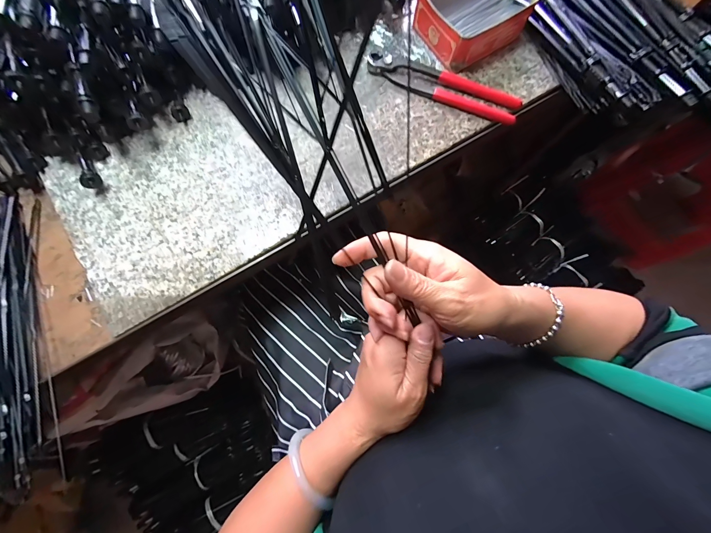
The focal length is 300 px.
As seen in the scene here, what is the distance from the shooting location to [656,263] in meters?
1.256

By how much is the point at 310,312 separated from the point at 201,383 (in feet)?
1.489

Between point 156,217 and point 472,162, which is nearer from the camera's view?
point 156,217

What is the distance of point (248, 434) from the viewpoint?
843 mm

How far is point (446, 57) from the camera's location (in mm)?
384

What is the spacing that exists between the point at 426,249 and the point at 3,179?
0.524m

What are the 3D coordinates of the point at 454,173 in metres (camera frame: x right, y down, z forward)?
(0.331, -0.310, 1.006)

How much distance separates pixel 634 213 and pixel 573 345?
4.276 ft

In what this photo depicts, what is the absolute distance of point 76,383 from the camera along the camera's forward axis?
1.808 feet

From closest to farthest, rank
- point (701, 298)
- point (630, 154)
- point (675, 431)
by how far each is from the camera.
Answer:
point (675, 431)
point (630, 154)
point (701, 298)

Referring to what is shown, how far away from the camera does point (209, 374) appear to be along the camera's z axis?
75.8cm

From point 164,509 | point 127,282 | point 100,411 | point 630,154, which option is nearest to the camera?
point 127,282

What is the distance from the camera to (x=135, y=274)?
338 millimetres

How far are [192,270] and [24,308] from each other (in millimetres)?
196

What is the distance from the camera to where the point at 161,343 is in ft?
2.174

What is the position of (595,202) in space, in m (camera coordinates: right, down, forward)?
(0.980, -0.261, 1.228)

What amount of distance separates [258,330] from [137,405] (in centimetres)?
41.5

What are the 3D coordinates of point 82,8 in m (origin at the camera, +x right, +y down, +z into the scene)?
(-0.257, -0.243, 0.284)

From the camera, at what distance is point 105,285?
335mm

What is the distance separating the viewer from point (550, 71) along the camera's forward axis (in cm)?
39.7

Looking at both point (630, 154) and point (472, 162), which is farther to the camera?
point (630, 154)

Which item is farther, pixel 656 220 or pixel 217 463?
pixel 656 220

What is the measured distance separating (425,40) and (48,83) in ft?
1.396
